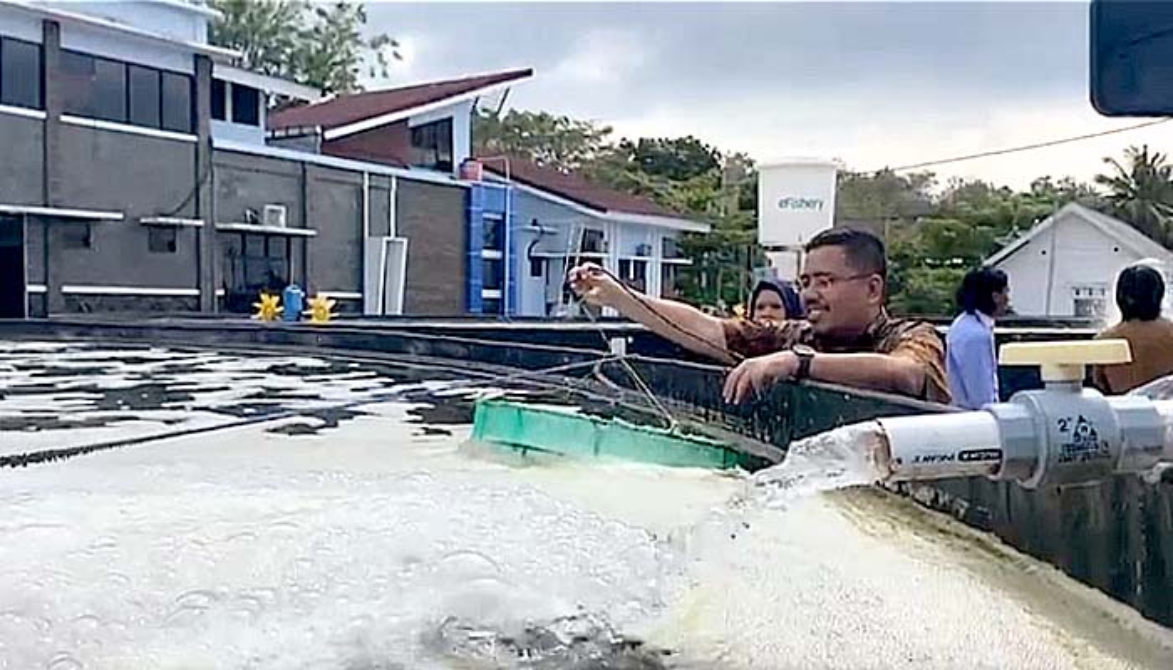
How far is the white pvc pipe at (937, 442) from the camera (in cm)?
223.4
